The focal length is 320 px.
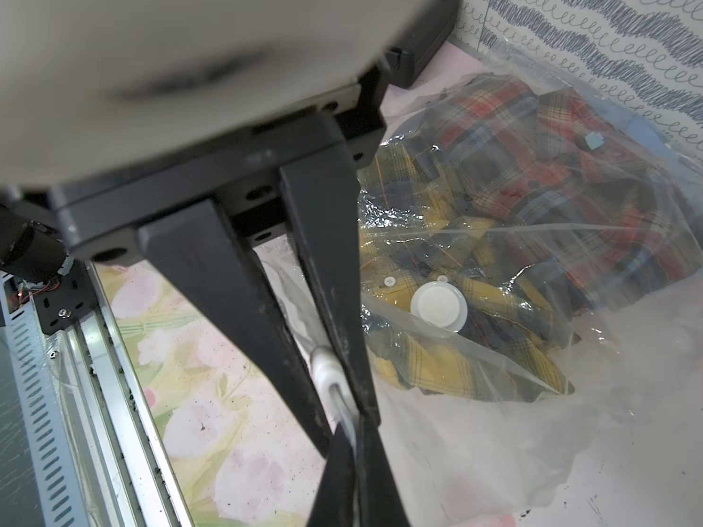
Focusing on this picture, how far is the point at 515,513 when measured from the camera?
1.013ft

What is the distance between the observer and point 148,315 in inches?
16.86

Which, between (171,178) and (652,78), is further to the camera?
(652,78)

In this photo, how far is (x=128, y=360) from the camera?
407 millimetres

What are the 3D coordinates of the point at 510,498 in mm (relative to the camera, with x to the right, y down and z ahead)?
(155, 213, 311)

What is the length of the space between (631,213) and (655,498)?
26.7 centimetres

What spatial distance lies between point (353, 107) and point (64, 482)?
493mm

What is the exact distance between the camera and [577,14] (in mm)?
441

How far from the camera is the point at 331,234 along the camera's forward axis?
0.283 feet

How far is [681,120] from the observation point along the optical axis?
0.413 m

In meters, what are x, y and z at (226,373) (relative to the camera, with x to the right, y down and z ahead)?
(-0.153, 0.125, 0.387)

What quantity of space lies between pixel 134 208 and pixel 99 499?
0.431 meters

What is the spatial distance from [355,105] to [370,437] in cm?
9.2

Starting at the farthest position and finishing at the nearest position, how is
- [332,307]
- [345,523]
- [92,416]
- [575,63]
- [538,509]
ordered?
[575,63]
[92,416]
[538,509]
[332,307]
[345,523]

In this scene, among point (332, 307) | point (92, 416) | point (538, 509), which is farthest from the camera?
point (92, 416)

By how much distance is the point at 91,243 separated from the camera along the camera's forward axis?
0.239ft

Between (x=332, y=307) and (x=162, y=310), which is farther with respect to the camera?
(x=162, y=310)

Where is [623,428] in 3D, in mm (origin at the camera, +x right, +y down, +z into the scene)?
(280, 158, 328)

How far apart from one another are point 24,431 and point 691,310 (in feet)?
2.619

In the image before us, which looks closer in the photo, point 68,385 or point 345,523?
point 345,523

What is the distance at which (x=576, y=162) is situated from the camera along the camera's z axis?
39.4 cm

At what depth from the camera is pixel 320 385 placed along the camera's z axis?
8.9 cm

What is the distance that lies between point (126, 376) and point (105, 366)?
0.112ft
